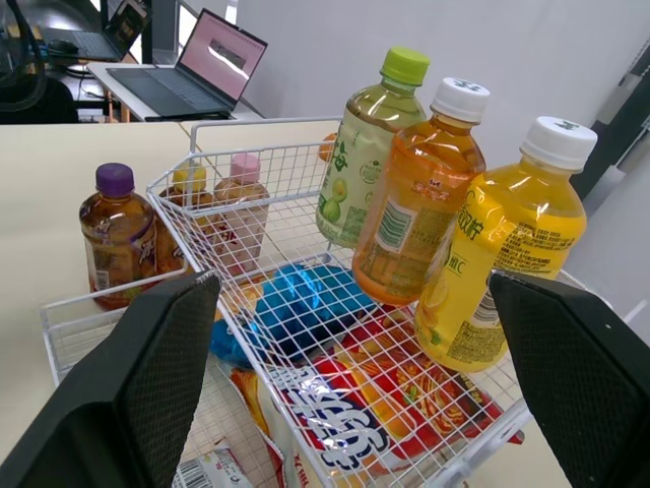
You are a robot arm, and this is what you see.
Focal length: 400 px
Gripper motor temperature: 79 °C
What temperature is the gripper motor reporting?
79 °C

Looking at this photo, what's the depth of the laptop near x=218, y=66 (meters)? Digits only.
1.119

What's the distance to the point at x=537, y=370 from the camera position (meters)? Digits only.
0.082

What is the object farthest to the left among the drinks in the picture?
A dark brown bottle with a purple cap

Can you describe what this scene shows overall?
Two dark gripper fingers reach toward a white wire rack on a pale table, with drink bottles, snack packets and a blue item on its shelves. More bottles stand toward the left side of the rack. Open laptops and a plain light wall are visible in the background.

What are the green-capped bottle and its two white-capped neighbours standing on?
The top shelf of the white wire rack

